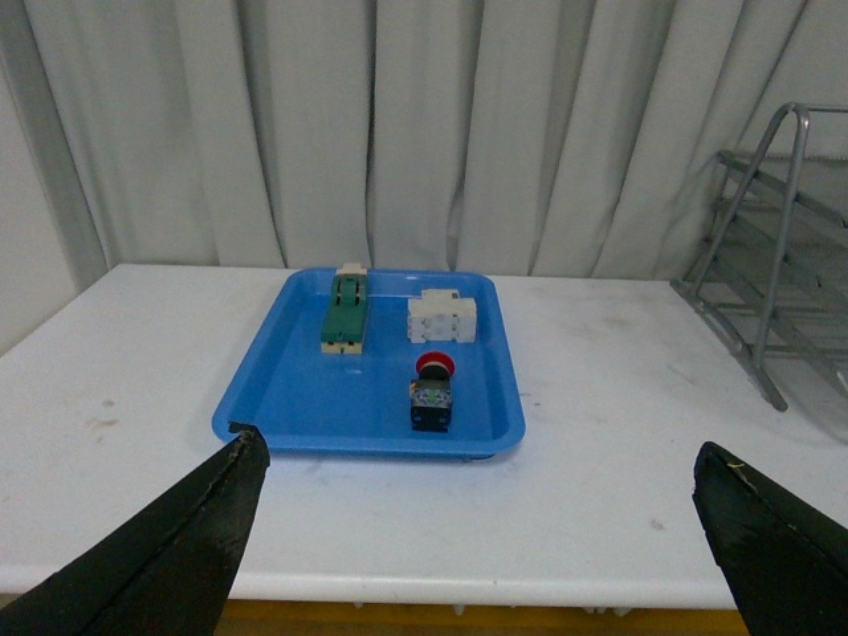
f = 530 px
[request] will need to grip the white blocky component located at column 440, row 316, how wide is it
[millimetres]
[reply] Close to 75 mm.
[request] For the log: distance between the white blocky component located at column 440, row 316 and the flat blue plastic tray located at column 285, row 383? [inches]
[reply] About 7.1 in apart.
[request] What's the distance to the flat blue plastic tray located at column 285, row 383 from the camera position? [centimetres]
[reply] 53.3 cm or so.
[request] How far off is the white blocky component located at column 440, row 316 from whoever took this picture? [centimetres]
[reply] Roughly 58.5 cm from the viewpoint.
